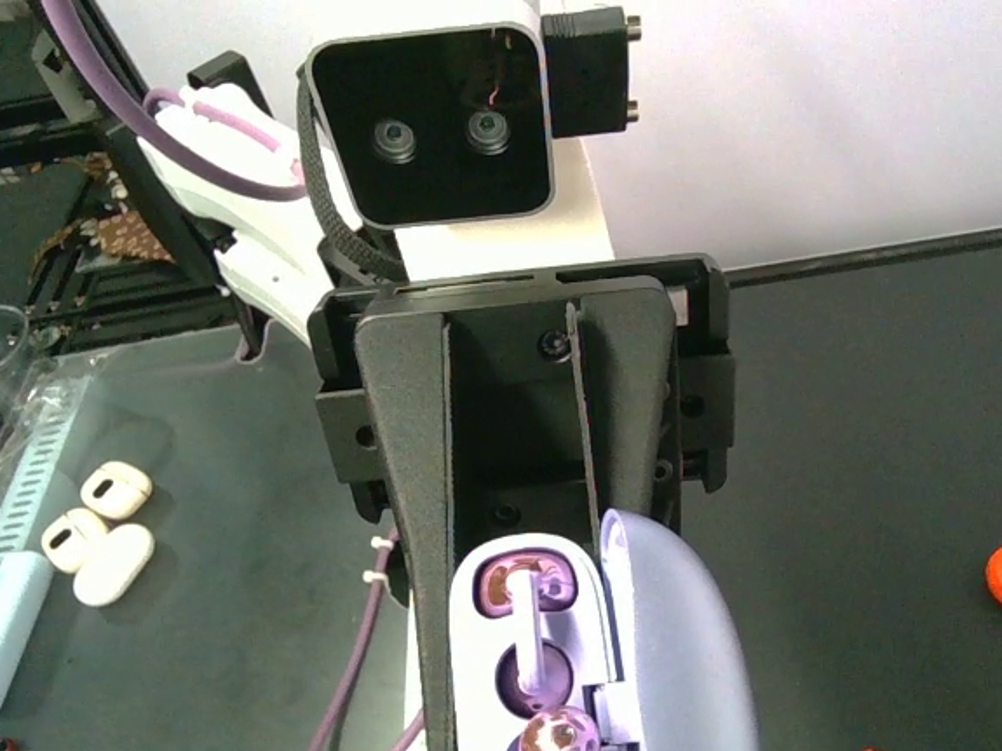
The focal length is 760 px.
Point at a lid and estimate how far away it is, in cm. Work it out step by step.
Position in the image: (680, 652)
Edges: (629, 683), (743, 661)
Apparent size = √((743 - 629)² + (683 - 661)²) = 116 px
True size ≈ 1.7 cm
Depth = focal length × true size / apparent size = 760 × 1.7 / 116 = 11.1 cm
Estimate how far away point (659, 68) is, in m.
0.606
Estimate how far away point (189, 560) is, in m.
0.595
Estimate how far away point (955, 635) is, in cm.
48.4
